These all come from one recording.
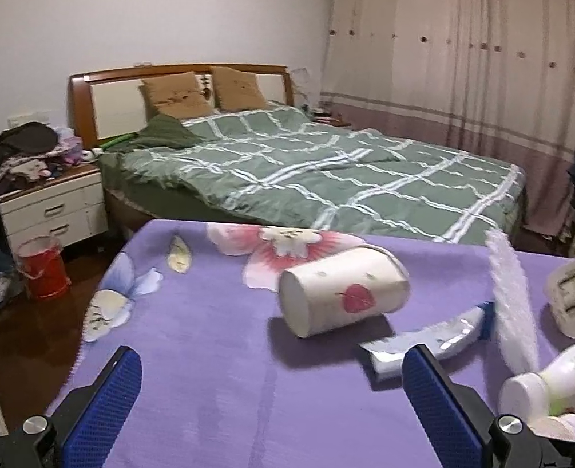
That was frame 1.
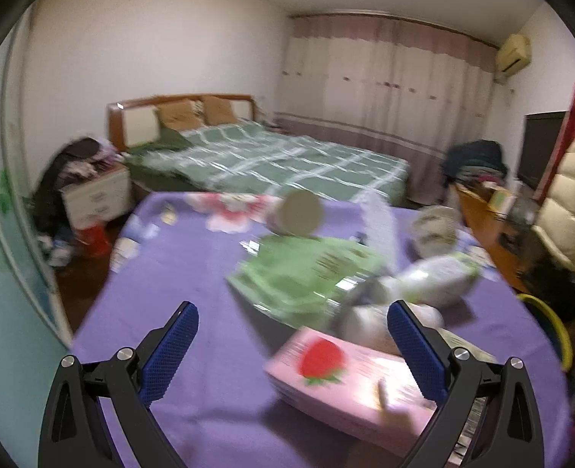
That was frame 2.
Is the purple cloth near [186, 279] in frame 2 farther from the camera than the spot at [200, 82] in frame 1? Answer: no
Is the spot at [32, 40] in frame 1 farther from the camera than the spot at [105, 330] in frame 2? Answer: yes
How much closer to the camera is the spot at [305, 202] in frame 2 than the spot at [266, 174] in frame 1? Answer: 3.2 feet
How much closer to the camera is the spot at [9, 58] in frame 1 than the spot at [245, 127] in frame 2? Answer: 3.1 feet
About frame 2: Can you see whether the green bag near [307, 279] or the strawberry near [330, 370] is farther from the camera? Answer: the green bag
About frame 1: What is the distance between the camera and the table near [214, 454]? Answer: 0.5 feet
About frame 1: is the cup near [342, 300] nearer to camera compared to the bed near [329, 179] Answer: yes
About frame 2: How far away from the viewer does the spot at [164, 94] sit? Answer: 5.8 feet
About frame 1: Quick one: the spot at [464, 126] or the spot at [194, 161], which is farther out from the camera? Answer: the spot at [464, 126]
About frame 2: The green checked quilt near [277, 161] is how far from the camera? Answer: 4.4 feet
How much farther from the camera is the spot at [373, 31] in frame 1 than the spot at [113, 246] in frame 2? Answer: 5.0 feet
